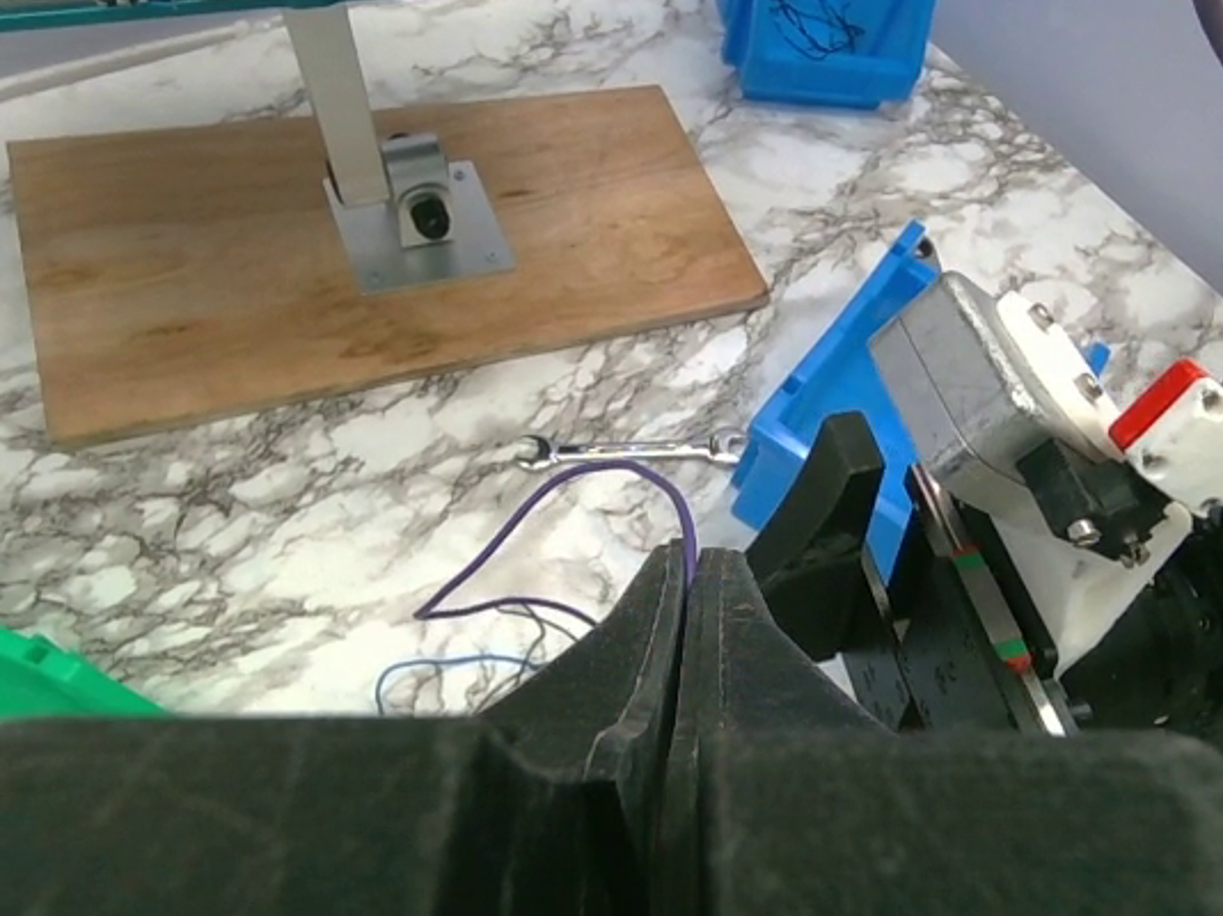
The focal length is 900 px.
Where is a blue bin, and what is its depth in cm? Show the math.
Position in the image: (827, 33)
Edge pixels: (725, 48), (931, 19)
Size in the image = √((931 - 725)² + (48 - 19)²) = 208 px
Real size ≈ 17.2 cm
Distance = focal length × real size / size in the image = 900 × 17.2 / 208 = 74.4 cm
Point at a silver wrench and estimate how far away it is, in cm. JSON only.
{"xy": [724, 445], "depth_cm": 58.4}
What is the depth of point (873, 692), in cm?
25.9
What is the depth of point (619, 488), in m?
0.552
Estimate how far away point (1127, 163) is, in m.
0.824
